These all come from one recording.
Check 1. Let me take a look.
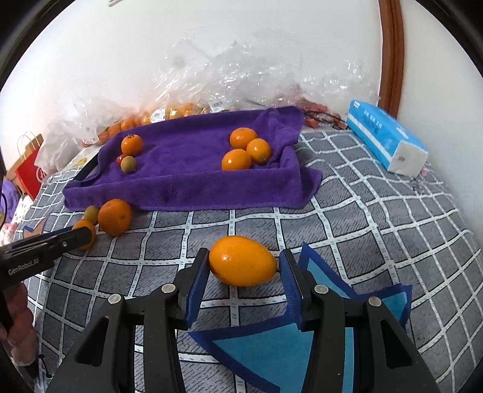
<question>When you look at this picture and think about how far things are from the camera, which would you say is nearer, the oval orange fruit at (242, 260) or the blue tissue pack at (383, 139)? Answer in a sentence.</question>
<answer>The oval orange fruit is nearer.</answer>
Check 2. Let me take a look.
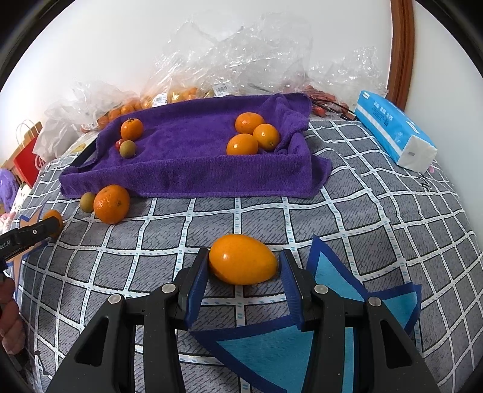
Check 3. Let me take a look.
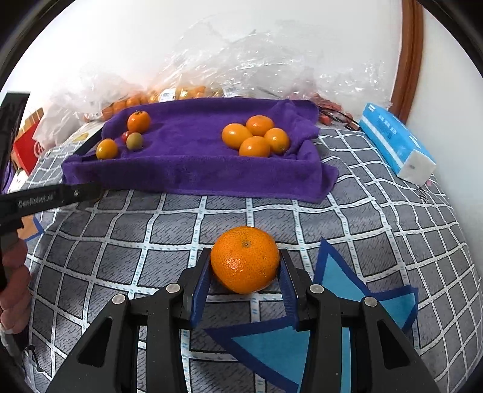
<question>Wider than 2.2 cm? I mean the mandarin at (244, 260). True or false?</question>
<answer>true</answer>
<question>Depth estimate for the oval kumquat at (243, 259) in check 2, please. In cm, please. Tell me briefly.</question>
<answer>Around 10.0 cm.</answer>
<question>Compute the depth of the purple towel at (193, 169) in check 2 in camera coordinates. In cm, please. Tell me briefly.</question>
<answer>15.4 cm, roughly.</answer>
